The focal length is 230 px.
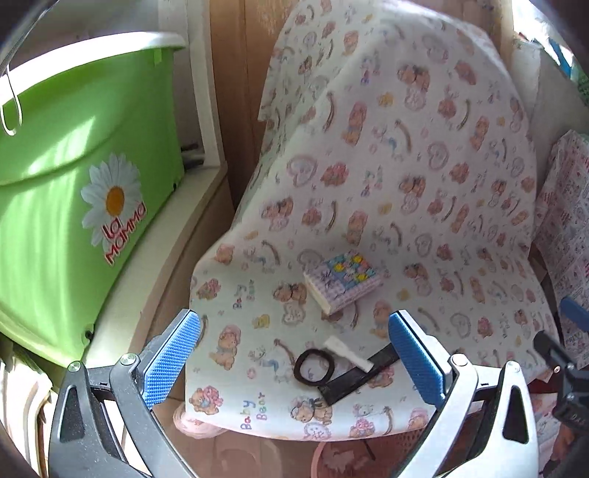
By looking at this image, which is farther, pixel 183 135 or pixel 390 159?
pixel 183 135

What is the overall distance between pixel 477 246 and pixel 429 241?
11.8 centimetres

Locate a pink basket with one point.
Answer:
[331, 460]

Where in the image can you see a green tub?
(73, 184)

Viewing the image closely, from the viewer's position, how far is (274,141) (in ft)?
1.029

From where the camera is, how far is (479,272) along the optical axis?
0.266 m

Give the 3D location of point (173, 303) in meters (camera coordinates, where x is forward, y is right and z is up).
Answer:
(0.280, -0.169, -0.082)

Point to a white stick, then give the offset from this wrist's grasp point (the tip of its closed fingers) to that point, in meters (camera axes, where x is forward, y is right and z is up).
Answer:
(348,353), offset (0.063, 0.053, -0.069)

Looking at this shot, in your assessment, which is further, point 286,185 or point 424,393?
point 286,185

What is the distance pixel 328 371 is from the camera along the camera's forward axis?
187 mm

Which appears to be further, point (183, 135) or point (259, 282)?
point (183, 135)

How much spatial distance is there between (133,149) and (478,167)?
45.0 centimetres

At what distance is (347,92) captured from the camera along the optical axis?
17.3 centimetres

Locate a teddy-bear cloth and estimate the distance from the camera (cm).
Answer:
(405, 184), 24.1 cm

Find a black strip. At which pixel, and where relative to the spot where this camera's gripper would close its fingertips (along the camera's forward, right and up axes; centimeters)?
(363, 380), offset (4.8, 6.6, -9.3)

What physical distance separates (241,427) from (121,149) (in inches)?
12.59

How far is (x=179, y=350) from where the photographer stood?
0.084 metres

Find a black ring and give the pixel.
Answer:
[313,367]

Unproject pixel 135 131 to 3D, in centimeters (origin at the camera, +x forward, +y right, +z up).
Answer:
(20.7, -19.9, 14.5)

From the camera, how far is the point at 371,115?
0.198 m

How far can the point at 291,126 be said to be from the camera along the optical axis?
10.34 inches

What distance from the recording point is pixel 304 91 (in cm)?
25.1

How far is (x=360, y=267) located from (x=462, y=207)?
0.186 meters
